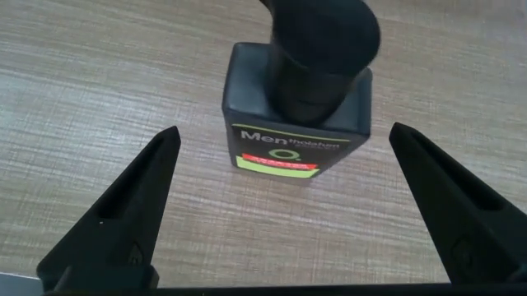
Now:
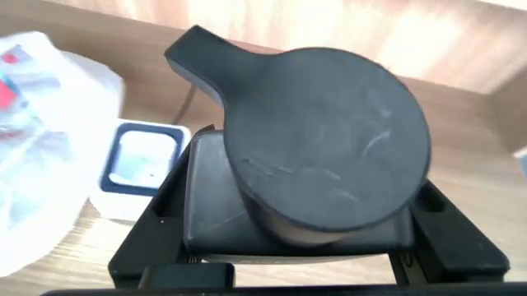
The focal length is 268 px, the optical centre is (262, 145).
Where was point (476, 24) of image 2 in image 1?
out of view
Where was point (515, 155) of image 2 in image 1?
out of view
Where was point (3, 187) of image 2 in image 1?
out of view
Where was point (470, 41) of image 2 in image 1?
out of view
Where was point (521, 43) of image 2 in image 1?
out of view
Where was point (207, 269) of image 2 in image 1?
on the gripper
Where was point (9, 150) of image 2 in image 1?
out of view
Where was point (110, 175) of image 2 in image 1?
out of view
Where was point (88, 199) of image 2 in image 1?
out of view
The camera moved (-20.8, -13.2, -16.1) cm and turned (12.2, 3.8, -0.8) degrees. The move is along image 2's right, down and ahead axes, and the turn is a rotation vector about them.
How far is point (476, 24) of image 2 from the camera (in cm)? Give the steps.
In image 1: out of view, so can't triangulate
Depth ~ 43.5 cm
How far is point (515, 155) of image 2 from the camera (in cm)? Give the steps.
In image 1: out of view, so can't triangulate
Depth ~ 48.5 cm
